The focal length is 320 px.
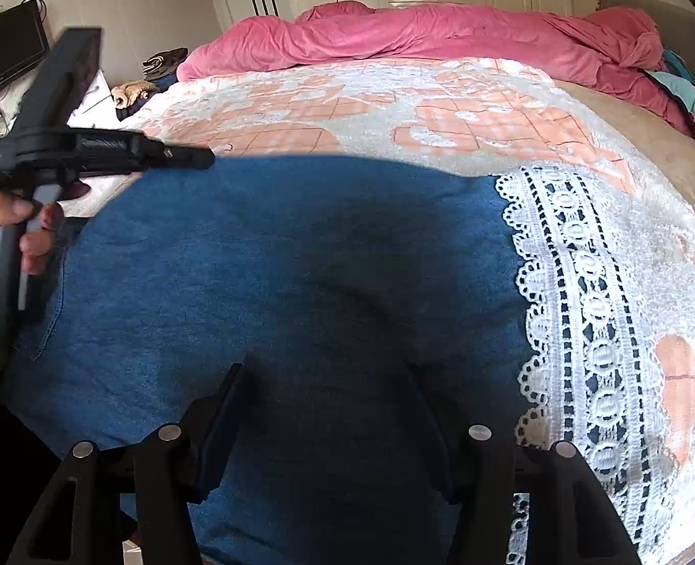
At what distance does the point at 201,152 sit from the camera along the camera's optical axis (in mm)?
201

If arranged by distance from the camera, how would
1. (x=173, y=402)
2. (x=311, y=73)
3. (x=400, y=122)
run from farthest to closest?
(x=311, y=73), (x=400, y=122), (x=173, y=402)

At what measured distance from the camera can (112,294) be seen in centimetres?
15.8

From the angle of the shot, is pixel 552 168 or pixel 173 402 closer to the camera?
pixel 173 402

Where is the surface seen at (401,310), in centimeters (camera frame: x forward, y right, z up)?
(12.4, 2.1, -1.1)

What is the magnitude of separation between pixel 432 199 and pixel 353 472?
13.2cm

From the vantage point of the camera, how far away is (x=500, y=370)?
99mm

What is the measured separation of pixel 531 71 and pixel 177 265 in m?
0.704

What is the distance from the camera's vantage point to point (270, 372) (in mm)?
116

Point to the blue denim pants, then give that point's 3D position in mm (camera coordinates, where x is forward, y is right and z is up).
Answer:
(302, 263), at (148, -22, 9)

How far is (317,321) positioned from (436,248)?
6.2 centimetres

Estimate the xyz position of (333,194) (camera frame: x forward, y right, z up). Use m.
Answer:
(0.173, -0.007, 0.050)

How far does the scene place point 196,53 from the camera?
0.719 metres

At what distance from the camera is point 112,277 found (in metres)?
0.167

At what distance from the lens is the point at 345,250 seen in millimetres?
148

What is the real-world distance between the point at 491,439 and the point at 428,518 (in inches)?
1.45

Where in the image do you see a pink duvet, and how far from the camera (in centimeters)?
[429,34], 57.1 centimeters

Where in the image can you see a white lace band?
(582, 315)

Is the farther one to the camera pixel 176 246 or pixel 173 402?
pixel 176 246

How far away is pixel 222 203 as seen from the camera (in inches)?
7.30
